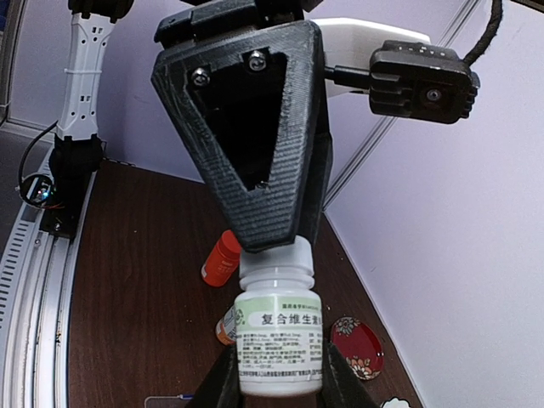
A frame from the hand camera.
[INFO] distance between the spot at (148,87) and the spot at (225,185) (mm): 613
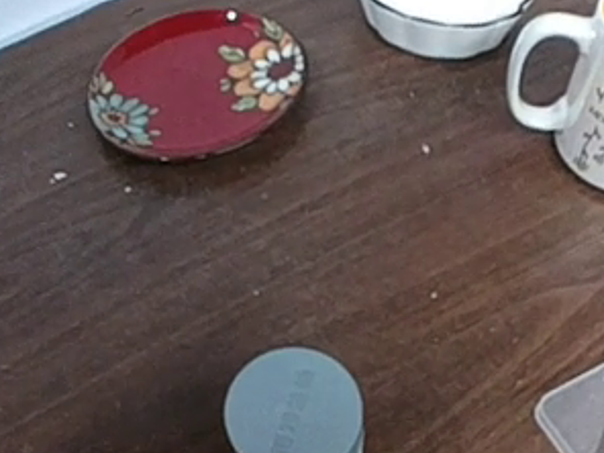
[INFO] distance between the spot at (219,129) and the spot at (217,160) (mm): 22
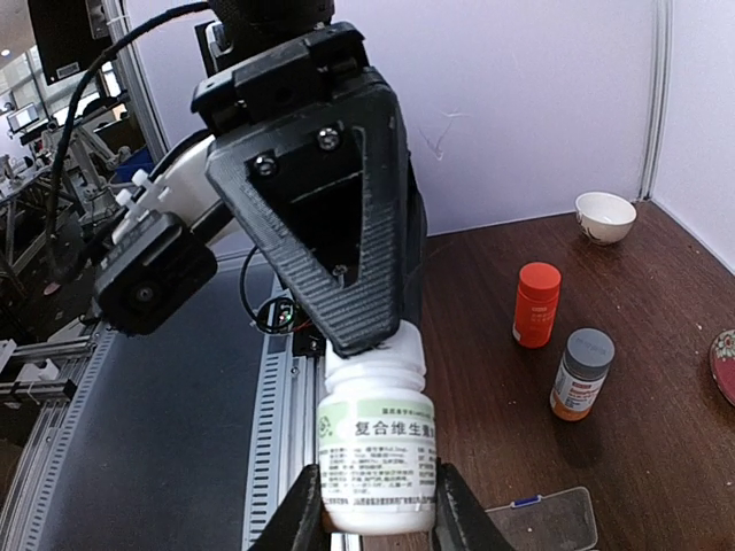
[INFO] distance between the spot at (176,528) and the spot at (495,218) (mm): 783
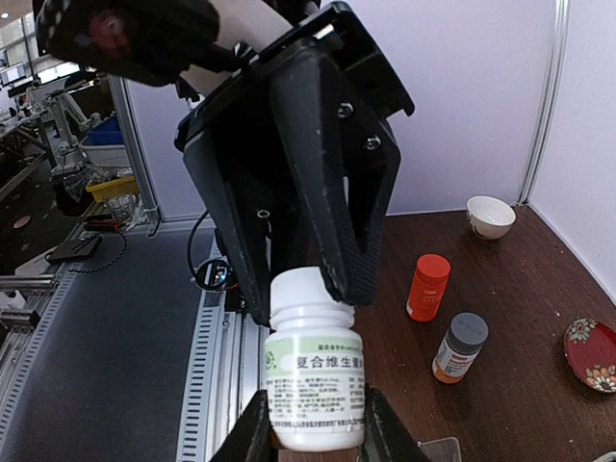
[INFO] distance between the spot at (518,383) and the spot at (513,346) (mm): 70
